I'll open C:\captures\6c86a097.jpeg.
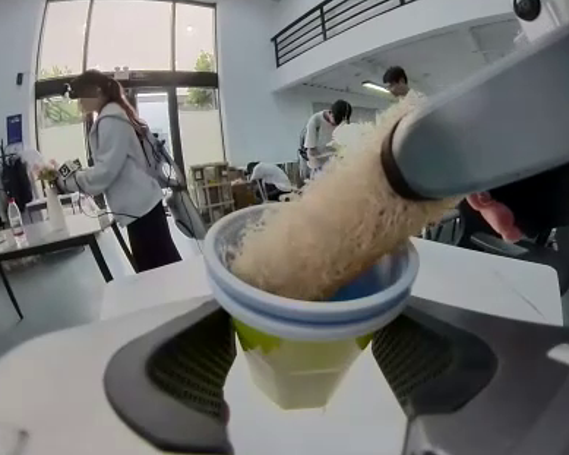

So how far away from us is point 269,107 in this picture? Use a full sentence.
As far as I can tell, point 269,107 is 449 cm from the camera.
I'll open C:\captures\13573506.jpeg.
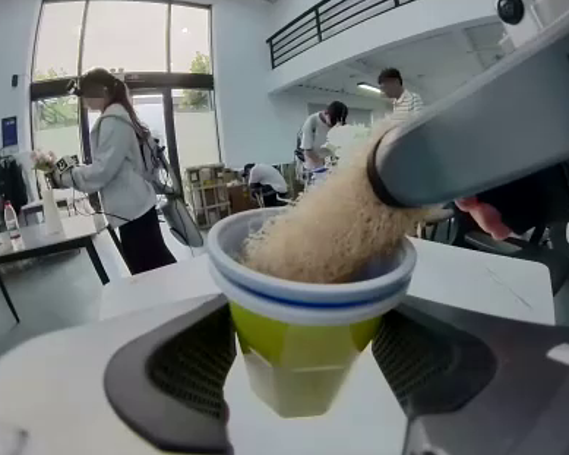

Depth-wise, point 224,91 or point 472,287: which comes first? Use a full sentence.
Looking at point 224,91 and point 472,287, the camera sits closer to point 472,287.
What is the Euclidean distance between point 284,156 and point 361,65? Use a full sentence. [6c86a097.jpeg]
In the real scene, point 284,156 and point 361,65 are separated by 261 cm, point to point.
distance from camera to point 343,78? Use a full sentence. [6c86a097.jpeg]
Seen from the camera, point 343,78 lies at a depth of 421 cm.
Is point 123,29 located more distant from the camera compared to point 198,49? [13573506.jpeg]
No.
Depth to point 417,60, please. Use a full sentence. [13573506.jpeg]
The camera is separated from point 417,60 by 287 cm.
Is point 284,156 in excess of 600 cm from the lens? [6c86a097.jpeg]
No.
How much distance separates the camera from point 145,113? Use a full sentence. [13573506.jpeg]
As far as I can tell, point 145,113 is 346 cm from the camera.
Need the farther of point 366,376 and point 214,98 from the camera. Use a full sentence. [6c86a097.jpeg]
For point 366,376 versus point 214,98, the deeper object is point 214,98.
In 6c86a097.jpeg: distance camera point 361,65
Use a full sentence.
The image puts point 361,65 at a depth of 338 cm.
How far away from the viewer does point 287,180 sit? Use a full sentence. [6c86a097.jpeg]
Point 287,180 sits 373 cm from the camera.
